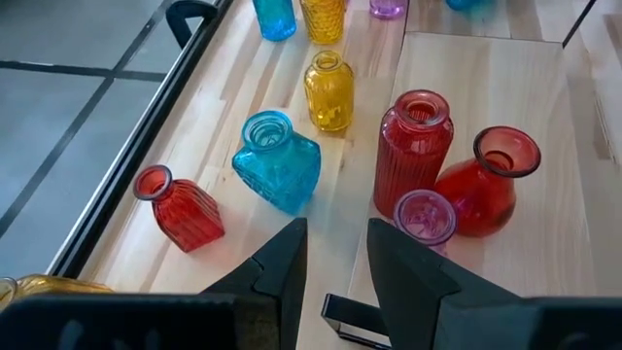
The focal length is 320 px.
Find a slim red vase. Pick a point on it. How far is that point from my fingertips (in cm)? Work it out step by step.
Where the fingertips would meet: pixel (342, 232), depth: about 11.0 cm
Slim red vase: pixel (187, 214), depth: about 31.7 cm
Forward = object depth - fingertip depth = 31.7 - 11.0 = 20.7 cm
Right of the fingertips: about -13.7 cm
Down from the fingertips: about 1.8 cm
Straight-line distance = sqrt(forward^2 + right^2 + down^2) = sqrt(20.7^2 + (-13.7)^2 + 1.8^2) = 24.9 cm
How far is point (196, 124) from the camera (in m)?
0.464
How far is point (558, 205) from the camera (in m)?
0.296
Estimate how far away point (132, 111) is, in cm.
174.3
